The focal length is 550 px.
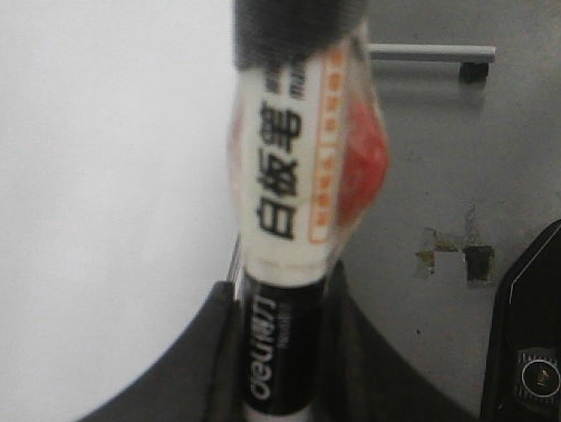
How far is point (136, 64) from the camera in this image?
12.93 inches

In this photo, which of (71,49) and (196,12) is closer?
(71,49)

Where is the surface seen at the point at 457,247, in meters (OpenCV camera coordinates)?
(0.329, 0.067, 1.017)

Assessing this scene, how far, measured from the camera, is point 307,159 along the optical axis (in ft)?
0.260

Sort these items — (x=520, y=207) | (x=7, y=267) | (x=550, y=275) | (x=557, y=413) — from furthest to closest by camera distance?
1. (x=520, y=207)
2. (x=550, y=275)
3. (x=557, y=413)
4. (x=7, y=267)

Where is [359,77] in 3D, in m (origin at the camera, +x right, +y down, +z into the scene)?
(0.012, -0.021, 0.084)

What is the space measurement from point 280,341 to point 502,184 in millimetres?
1025

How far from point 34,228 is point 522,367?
0.716 metres

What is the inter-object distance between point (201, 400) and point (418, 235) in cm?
100.9

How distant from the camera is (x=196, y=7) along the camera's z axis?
347 mm

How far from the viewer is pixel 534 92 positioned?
1.068 metres

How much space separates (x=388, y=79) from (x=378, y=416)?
3.799ft

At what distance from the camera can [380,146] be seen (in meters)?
0.101

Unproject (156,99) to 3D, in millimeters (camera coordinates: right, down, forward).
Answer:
(-76, -68, 336)

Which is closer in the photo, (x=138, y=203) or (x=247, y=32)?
(x=247, y=32)

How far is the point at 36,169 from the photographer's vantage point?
306 millimetres

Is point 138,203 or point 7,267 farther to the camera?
point 138,203

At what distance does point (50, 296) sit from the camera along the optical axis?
0.311 meters

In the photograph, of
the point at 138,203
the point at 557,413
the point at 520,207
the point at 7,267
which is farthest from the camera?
the point at 520,207

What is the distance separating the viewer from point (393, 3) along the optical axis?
1.222 m

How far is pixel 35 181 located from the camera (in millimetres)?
305

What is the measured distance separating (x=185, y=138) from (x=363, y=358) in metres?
0.279

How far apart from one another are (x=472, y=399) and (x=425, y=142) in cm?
48.4
